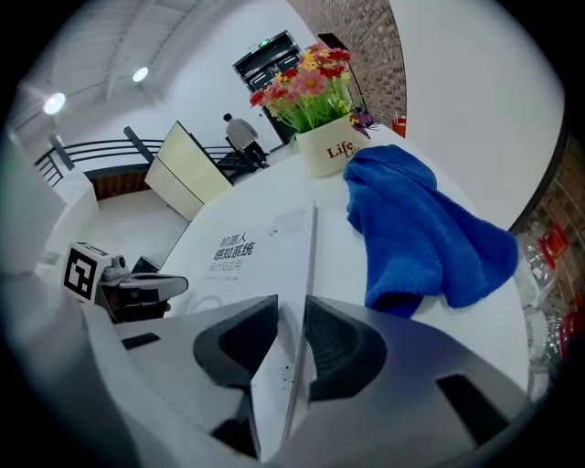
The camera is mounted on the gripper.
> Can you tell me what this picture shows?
A fisheye view from a gripper over a white table holding a book with Chinese writing on its cover, a blue cloth and a pot of colorful flowers, with a person in the background of the room.
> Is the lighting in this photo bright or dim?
Bright, with ceiling lights on
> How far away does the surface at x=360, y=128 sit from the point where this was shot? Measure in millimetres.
141 mm
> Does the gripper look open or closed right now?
Mostly closed, with a narrow gap between the fingers
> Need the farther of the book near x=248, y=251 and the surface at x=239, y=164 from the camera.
the surface at x=239, y=164
